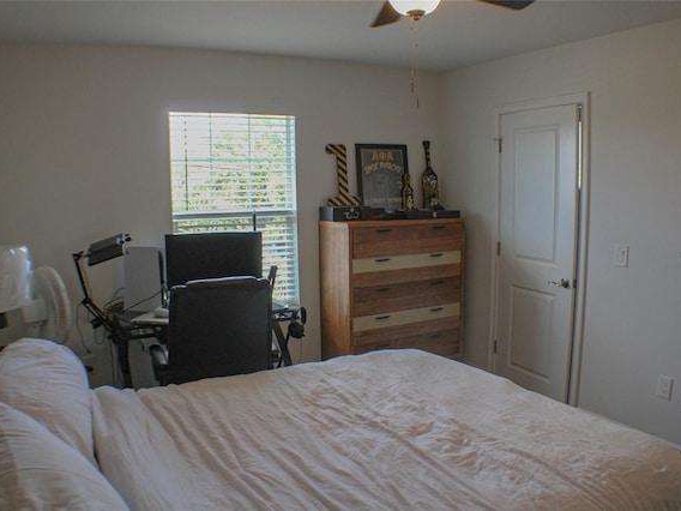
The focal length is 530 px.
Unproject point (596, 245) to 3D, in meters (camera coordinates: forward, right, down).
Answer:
(3.31, 1.59, -0.06)

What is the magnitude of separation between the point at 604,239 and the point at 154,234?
2884mm

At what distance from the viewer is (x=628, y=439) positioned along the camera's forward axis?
1.68m

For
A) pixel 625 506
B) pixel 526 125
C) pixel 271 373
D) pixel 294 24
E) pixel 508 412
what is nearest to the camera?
pixel 625 506

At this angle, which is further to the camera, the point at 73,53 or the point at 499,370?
the point at 499,370

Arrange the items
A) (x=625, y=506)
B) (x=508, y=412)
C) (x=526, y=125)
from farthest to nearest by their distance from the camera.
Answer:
1. (x=526, y=125)
2. (x=508, y=412)
3. (x=625, y=506)

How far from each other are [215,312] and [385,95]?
2.49 m

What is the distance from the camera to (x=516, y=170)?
3.81 meters

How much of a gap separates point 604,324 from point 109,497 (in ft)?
9.89

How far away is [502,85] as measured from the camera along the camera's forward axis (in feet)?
12.7

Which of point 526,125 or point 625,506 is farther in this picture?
point 526,125

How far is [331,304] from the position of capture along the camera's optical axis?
393 centimetres

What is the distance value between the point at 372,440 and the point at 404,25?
2324 millimetres

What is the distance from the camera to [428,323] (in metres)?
4.04

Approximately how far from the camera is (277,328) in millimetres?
3456

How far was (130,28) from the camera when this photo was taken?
2.97m

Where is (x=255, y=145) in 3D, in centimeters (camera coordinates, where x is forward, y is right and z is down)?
(381, -60, -78)

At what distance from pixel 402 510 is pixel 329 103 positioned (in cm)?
321

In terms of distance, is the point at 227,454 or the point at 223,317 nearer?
the point at 227,454

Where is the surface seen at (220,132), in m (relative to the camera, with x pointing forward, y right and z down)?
(3.71, -0.84, -0.85)

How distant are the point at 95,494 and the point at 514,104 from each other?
11.6 ft

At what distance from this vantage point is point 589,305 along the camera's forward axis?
3.37 m

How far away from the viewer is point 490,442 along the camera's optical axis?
1683mm
